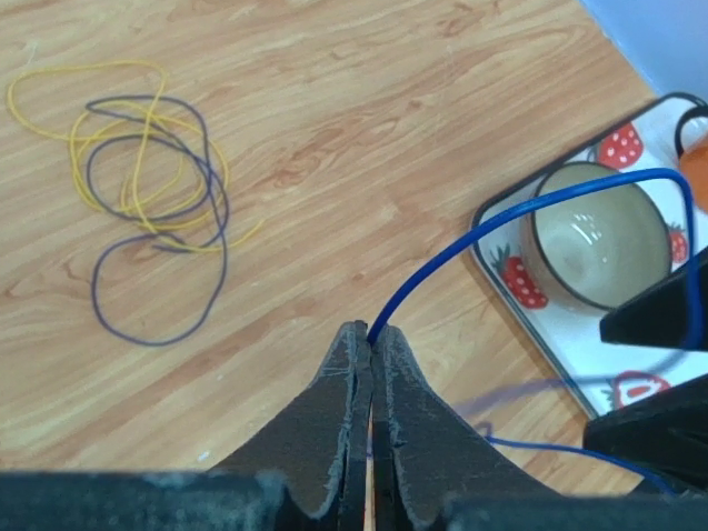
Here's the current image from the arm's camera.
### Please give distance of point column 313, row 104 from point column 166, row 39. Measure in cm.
roughly 13.3 cm

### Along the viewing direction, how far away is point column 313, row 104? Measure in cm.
roughly 61.8 cm

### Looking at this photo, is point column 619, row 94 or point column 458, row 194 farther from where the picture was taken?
point column 619, row 94

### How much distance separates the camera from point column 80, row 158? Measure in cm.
roughly 54.0 cm

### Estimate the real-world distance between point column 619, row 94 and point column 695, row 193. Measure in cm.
roughly 12.9 cm

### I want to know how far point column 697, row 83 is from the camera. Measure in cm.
roughly 75.3 cm

